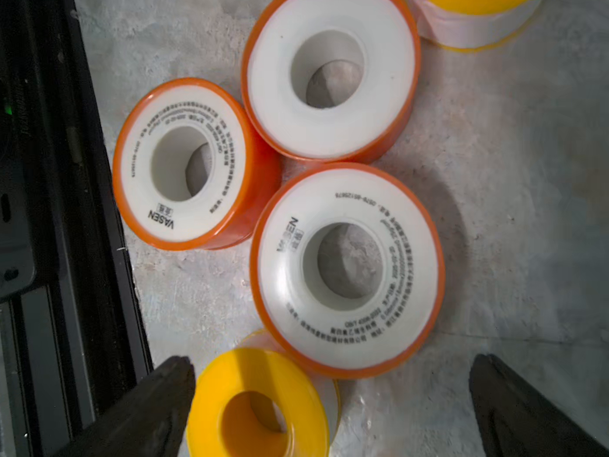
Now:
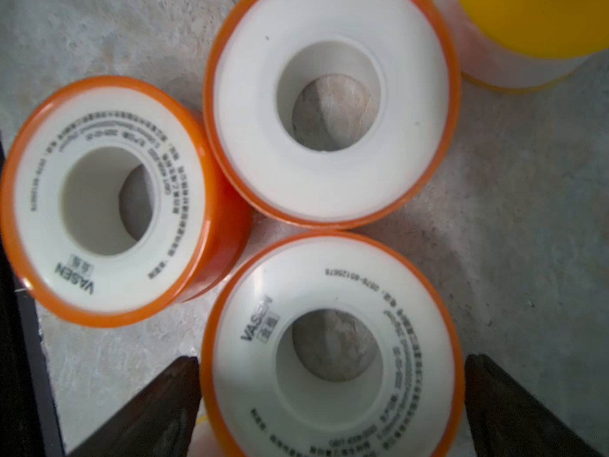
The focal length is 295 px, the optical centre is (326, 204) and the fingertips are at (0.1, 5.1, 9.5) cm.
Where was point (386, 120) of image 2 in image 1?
[369, 78]
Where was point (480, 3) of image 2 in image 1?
out of view
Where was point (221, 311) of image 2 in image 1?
[261, 233]
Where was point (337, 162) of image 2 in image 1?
[336, 113]
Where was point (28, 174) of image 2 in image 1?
[129, 153]
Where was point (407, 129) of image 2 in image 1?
[385, 82]
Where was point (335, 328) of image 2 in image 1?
[350, 255]
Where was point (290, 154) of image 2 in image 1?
[302, 113]
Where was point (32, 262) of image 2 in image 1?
[133, 213]
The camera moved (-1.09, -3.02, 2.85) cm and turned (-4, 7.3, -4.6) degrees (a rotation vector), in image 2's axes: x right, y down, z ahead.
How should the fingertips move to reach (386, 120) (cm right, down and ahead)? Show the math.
Same point in image 1: (369, 78)
Lens distortion: small, but non-square pixels can throw off triangulation
Depth by eye ≈ 8.4 cm
Right of the camera ≈ 1.7 cm
Down from the camera ≈ -2.2 cm
Offset = (right, down, depth) - fingertips = (1.7, -2.2, 8.4) - (0.1, 5.1, 9.5) = (1.6, -7.3, -1.1) cm
Between the fingers? no
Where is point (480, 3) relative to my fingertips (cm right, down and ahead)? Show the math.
Same point in image 1: out of view, so can't triangulate
Depth by eye ≈ 8.5 cm
Right of the camera ≈ 4.4 cm
Down from the camera ≈ -5.4 cm
Offset = (right, down, depth) - fingertips = (4.4, -5.4, 8.5) - (0.1, 5.1, 9.5) = (4.3, -10.5, -1.0) cm
Between the fingers? no
